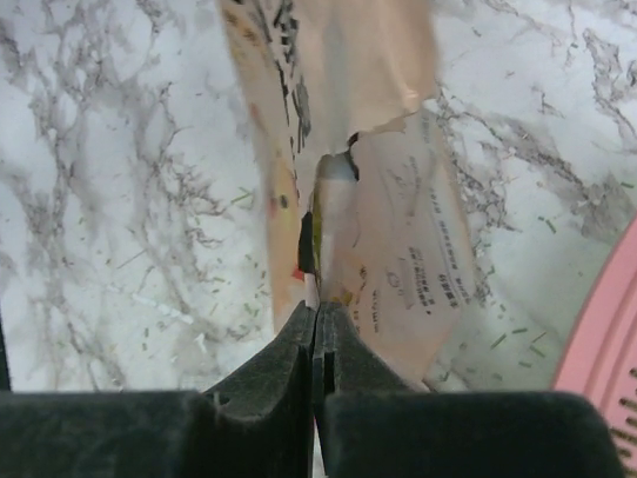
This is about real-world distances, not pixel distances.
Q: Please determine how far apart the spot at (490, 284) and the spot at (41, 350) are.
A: 14.5 in
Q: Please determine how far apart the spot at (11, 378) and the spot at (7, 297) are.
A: 2.9 in
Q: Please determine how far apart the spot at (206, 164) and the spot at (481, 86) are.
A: 9.1 in
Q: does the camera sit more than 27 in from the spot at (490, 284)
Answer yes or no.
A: no
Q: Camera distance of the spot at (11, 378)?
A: 15.7 in
